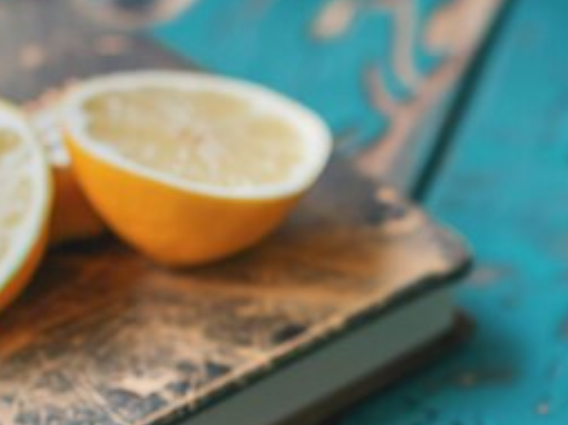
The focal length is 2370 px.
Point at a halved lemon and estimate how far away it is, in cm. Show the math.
Pixel: (191, 159)
Opposite edges: (65, 142), (316, 175)
Span in pixels = √((316 − 65)² + (175 − 142)²) = 253 px
Actual span ≈ 5.6 cm
Depth = focal length × actual span ÷ span in pixels = 2370 × 5.6 ÷ 253 = 52.5 cm
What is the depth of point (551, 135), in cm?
60.0
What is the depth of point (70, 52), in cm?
58.7
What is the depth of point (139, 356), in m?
0.503
